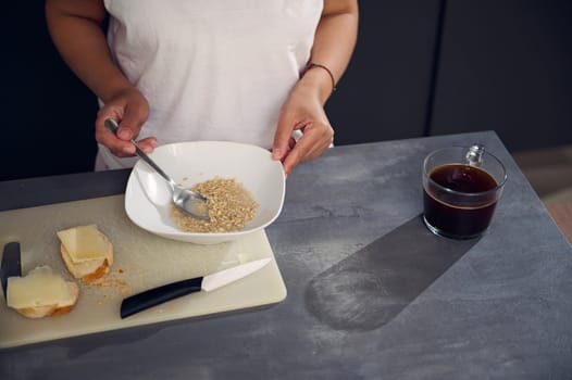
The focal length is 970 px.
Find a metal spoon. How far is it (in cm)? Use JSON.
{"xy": [178, 192], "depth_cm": 114.7}
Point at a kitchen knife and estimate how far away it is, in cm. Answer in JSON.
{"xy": [187, 287], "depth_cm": 104.4}
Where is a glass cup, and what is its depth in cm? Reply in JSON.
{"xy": [461, 190], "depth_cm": 112.3}
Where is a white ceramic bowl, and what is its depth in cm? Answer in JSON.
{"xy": [201, 171], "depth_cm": 119.0}
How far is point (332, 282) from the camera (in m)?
1.068
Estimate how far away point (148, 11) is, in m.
1.199
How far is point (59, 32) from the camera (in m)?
1.286
